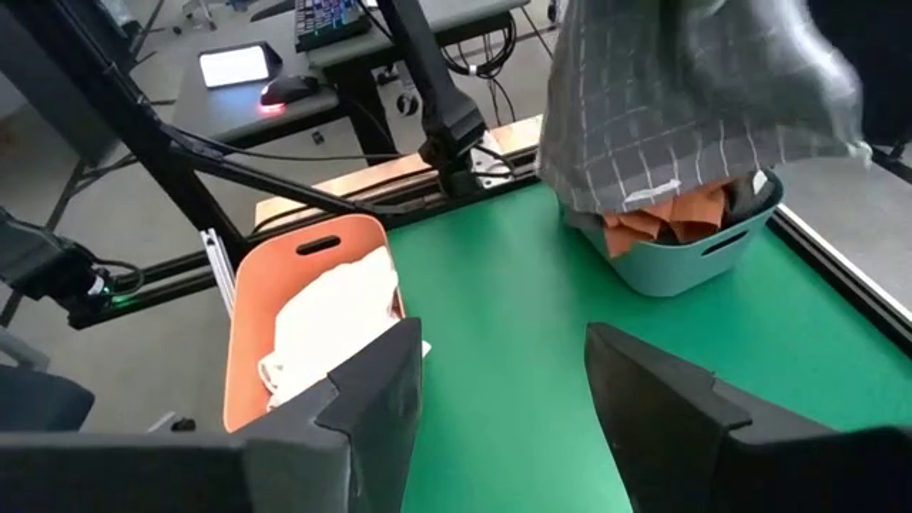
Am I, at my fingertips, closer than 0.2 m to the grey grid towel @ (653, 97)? no
